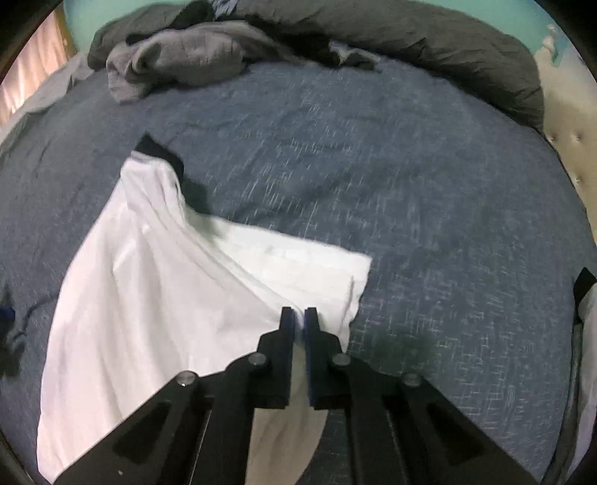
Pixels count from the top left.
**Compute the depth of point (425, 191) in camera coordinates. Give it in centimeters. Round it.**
It's about 19 cm away.

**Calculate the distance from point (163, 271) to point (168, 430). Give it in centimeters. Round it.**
Somewhere around 13 cm.

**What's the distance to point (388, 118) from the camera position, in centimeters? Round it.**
26 cm, roughly.

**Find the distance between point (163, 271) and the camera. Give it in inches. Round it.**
Its depth is about 6 in.

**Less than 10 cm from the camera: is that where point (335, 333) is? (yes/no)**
No

